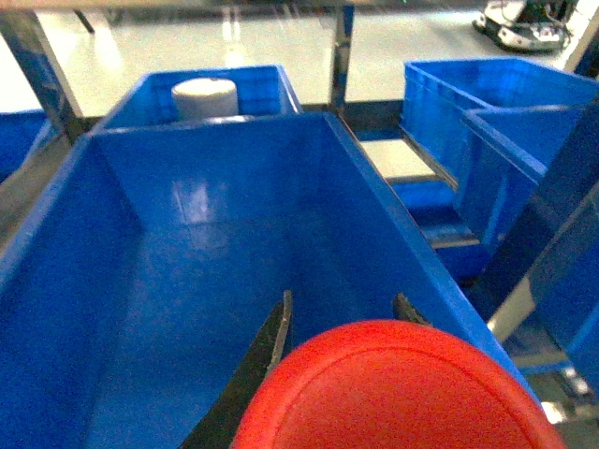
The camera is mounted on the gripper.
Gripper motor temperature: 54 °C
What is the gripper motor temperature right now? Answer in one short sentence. The gripper motor temperature is 54 °C.
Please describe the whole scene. The view looks down into a big, open container with smooth walls, which appears to be empty. More containers of the same colour stand around it, some on what looks like metal racking. A rounded object held close to the camera fills part of the foreground, and a pale floor shows at the top.
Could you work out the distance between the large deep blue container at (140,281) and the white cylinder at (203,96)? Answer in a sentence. A string stretched from the large deep blue container at (140,281) to the white cylinder at (203,96) would measure 45.7 cm.
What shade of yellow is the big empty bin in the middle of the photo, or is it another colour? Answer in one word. Blue.
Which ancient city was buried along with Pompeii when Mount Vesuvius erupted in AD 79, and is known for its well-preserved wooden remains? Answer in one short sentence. The city was Herculaneum.
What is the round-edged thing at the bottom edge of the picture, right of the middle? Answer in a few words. A smooth, rounded red object.
